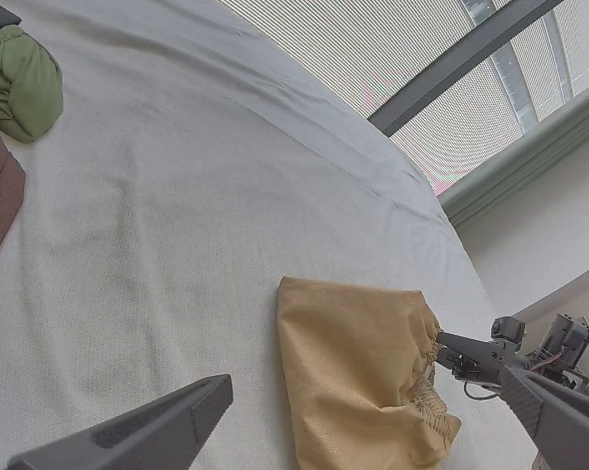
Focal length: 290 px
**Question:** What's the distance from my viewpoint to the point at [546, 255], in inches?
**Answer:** About 56.9 inches.

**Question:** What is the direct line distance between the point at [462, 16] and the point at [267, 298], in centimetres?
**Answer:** About 154.4 centimetres.

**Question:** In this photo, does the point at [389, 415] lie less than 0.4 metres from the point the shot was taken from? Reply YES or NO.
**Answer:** YES.

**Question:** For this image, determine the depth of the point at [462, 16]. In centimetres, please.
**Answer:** About 101.2 centimetres.

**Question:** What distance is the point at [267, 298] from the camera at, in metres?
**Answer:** About 0.310 metres.

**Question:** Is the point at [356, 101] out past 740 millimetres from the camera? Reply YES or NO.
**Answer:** YES.

